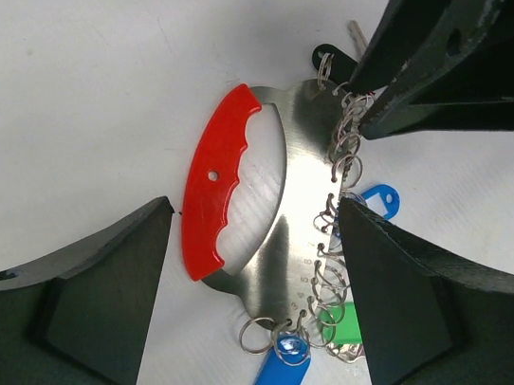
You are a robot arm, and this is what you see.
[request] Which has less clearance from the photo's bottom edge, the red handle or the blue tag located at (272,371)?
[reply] the blue tag
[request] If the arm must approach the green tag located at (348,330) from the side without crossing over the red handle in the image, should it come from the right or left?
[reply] right
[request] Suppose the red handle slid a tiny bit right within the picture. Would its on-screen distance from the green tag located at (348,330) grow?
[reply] no
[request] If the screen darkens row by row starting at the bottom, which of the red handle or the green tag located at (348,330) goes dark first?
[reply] the green tag
